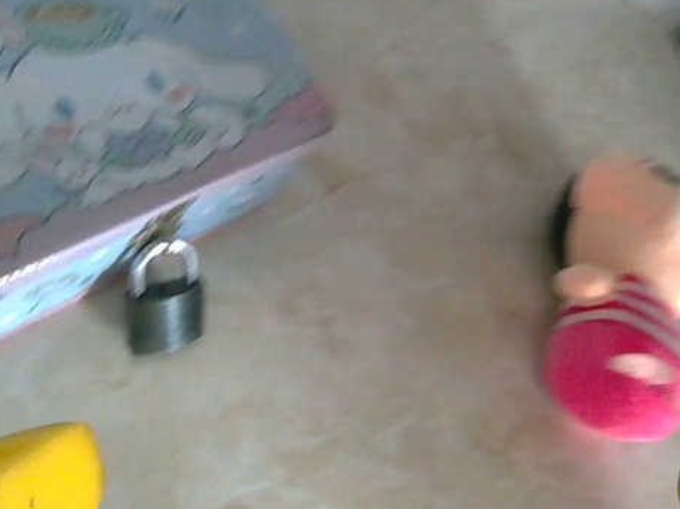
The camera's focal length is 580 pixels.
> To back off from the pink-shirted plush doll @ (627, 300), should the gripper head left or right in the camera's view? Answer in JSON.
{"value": "left"}
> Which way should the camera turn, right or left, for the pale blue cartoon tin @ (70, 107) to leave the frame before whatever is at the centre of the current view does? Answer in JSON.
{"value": "right"}
